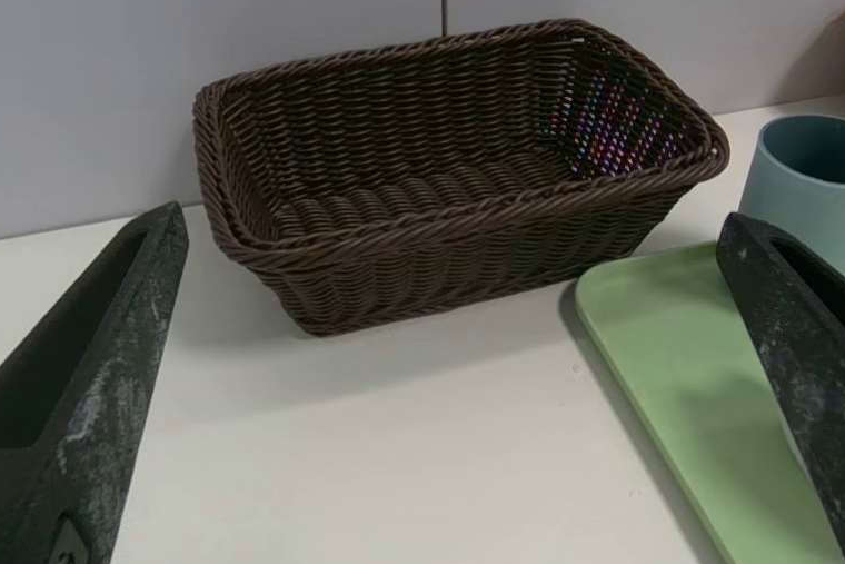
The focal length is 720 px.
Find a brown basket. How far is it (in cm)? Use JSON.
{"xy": [433, 171], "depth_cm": 55.5}
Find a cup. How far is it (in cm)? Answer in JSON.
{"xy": [827, 149], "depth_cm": 41.0}
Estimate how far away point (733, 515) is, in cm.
33.6
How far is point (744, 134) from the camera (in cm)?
59.6
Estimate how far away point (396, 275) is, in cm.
40.0
